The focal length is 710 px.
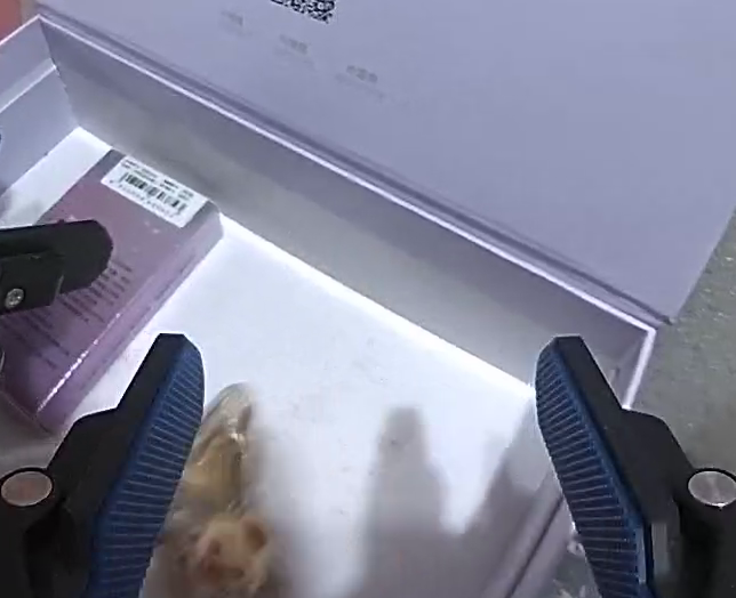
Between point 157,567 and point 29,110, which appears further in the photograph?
point 29,110

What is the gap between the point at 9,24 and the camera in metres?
0.268

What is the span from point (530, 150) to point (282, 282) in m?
0.103

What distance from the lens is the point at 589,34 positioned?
5.23 inches

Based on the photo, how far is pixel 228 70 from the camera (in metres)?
0.184

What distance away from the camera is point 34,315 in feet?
0.660

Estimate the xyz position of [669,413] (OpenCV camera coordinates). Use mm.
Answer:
(84, 35, 185)

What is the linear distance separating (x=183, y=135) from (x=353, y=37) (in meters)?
0.079

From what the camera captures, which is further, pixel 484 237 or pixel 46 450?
pixel 46 450

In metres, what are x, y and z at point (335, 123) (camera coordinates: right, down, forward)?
(-0.008, -0.044, 0.175)

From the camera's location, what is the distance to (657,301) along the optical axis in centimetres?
15.5

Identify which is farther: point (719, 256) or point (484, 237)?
point (484, 237)

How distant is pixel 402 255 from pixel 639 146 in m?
0.075

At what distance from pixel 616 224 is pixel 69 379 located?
6.09 inches

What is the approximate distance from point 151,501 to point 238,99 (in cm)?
12.7

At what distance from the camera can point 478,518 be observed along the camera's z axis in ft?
0.628

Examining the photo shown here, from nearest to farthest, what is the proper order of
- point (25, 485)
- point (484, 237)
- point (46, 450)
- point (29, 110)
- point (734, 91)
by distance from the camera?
point (25, 485) → point (734, 91) → point (484, 237) → point (46, 450) → point (29, 110)

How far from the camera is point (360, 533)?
190 mm

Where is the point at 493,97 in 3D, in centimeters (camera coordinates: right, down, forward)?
(2.8, -4.4, 15.0)

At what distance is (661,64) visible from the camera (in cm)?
12.8

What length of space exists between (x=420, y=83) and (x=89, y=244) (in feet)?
0.297

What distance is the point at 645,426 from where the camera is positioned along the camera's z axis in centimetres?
9.4

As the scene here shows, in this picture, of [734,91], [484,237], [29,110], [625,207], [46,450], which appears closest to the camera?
[734,91]
